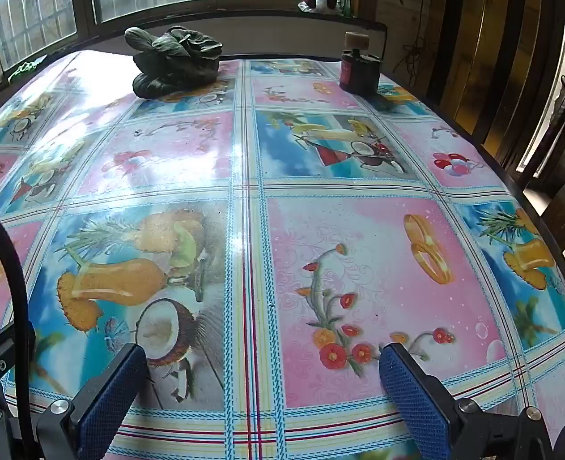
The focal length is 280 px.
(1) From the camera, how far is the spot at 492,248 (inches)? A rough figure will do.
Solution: 6
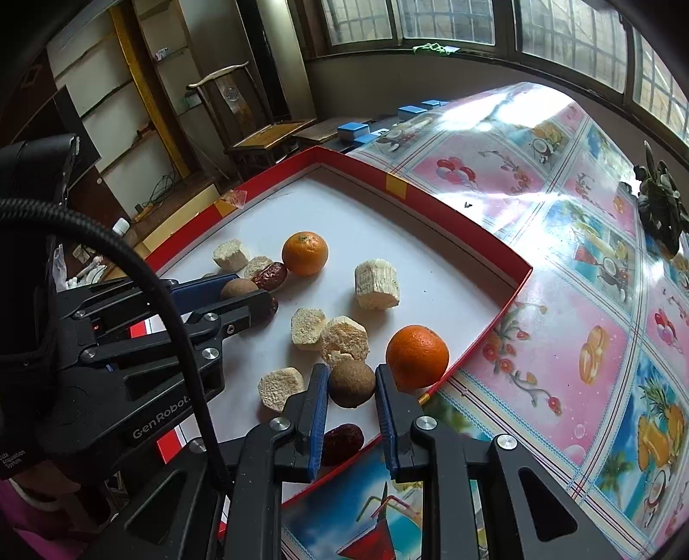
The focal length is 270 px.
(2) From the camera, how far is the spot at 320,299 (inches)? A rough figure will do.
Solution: 7
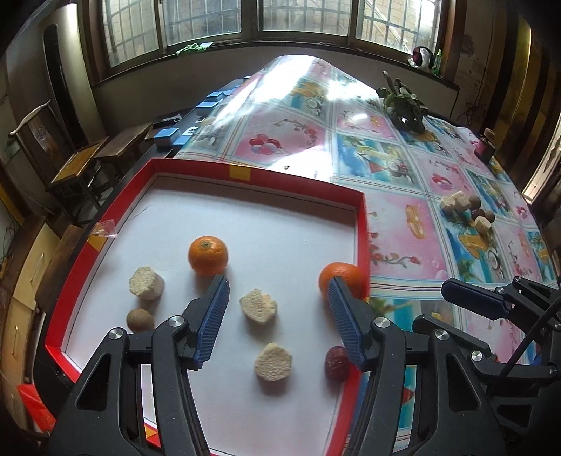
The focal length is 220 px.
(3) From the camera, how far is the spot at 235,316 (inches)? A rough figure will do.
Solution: 6
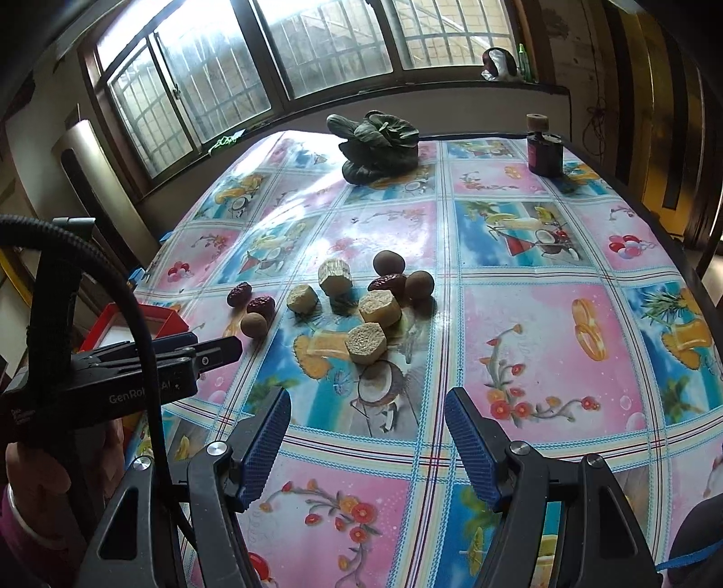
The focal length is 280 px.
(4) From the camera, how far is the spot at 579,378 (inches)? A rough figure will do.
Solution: 5
